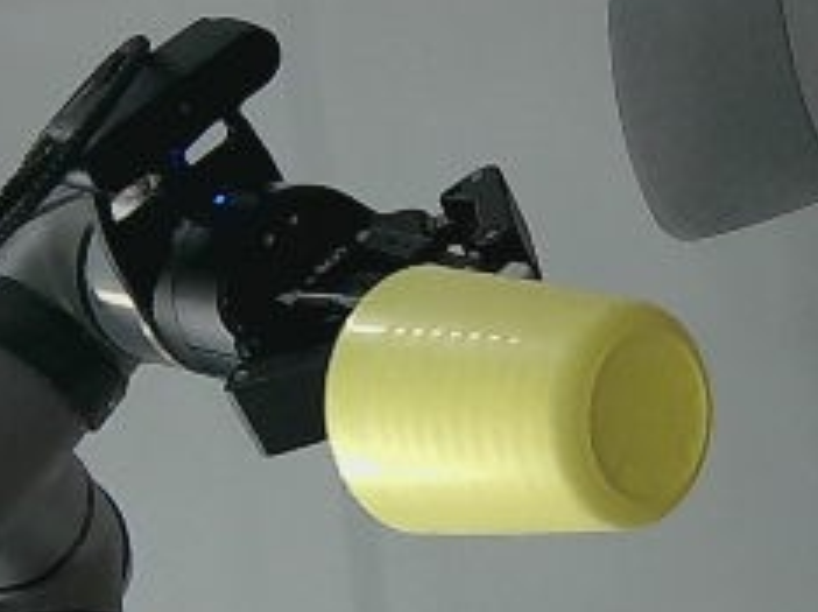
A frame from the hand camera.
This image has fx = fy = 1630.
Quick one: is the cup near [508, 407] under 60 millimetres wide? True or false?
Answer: False
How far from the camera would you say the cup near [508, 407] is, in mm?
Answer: 499 millimetres
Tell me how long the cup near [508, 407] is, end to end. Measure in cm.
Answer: 12.6 centimetres
